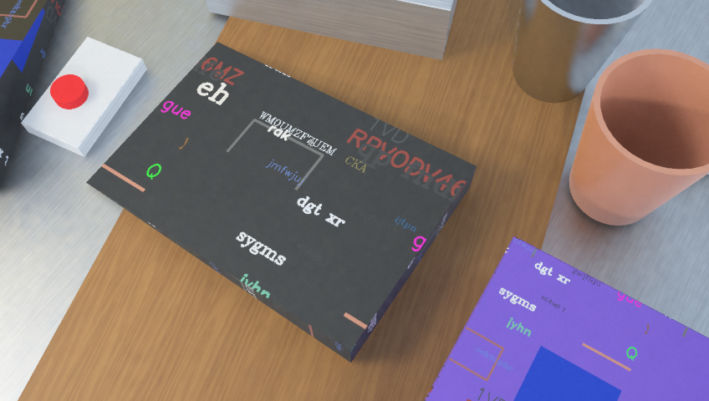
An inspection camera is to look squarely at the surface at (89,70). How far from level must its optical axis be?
90°.
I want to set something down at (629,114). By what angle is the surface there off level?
83°.
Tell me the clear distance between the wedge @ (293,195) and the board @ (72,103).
0.5 inches.
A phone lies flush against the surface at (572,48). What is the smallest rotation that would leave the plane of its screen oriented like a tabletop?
83°.
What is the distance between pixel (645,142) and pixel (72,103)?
12.7 inches.
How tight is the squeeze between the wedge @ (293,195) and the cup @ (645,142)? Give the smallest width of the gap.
2.1 inches.
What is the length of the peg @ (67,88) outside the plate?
0.3 inches.
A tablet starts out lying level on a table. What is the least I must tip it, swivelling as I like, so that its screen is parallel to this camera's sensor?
25°.
